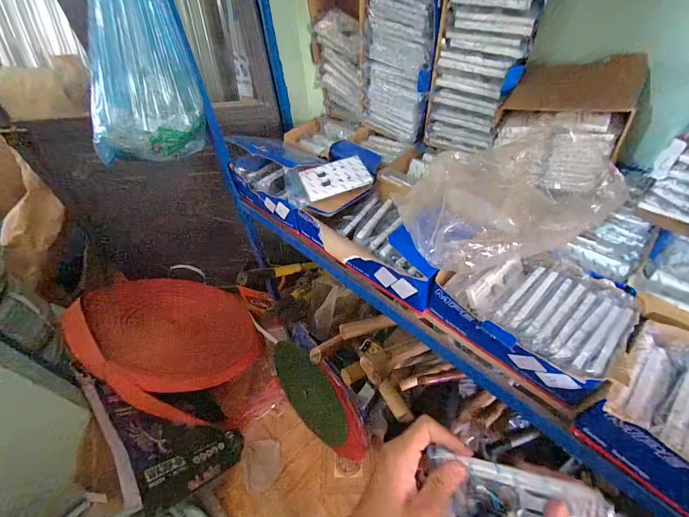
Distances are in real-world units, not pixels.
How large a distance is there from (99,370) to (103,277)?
0.64 metres

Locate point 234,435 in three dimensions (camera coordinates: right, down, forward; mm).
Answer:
(-362, 581, 1055)

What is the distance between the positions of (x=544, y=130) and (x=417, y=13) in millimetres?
295

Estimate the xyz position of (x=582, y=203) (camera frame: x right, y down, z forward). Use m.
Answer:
(0.320, -0.074, 0.432)

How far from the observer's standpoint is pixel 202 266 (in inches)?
53.14

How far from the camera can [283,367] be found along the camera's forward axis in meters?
1.14

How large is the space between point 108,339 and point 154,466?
1.297 ft

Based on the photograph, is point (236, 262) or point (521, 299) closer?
point (521, 299)

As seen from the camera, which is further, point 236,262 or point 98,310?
point 236,262

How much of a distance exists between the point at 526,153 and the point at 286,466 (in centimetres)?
107.8

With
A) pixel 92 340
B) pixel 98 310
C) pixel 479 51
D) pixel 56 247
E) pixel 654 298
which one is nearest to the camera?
pixel 654 298

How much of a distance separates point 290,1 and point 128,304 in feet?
3.46

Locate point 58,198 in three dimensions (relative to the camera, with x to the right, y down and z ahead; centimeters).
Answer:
(-101.3, -21.4, 114.0)

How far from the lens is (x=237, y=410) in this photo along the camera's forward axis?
111.9 cm

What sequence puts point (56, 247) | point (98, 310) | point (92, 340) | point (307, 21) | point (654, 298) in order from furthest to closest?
point (56, 247) > point (98, 310) > point (92, 340) > point (307, 21) > point (654, 298)

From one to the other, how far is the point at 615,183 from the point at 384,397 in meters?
0.64

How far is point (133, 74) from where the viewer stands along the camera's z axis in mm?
470

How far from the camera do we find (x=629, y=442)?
0.33m

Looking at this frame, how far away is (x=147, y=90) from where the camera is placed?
1.591 feet

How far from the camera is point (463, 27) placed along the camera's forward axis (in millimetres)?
538

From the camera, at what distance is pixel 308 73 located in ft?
2.60

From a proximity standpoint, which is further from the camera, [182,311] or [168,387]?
[182,311]

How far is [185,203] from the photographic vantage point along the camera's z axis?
126.4 cm
